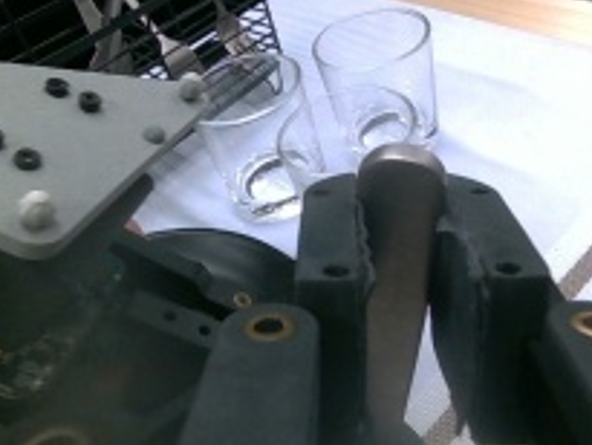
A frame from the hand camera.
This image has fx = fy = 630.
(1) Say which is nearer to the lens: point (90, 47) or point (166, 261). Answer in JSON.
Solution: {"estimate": "point (166, 261)"}
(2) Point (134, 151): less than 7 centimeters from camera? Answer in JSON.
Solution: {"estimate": false}
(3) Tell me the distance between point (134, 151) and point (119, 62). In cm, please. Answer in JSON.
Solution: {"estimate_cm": 32.5}
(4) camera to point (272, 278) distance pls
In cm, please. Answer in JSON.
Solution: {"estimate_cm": 33.0}
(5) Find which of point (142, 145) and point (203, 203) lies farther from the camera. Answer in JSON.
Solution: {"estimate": "point (203, 203)"}
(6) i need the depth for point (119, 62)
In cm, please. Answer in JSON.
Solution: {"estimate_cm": 42.4}
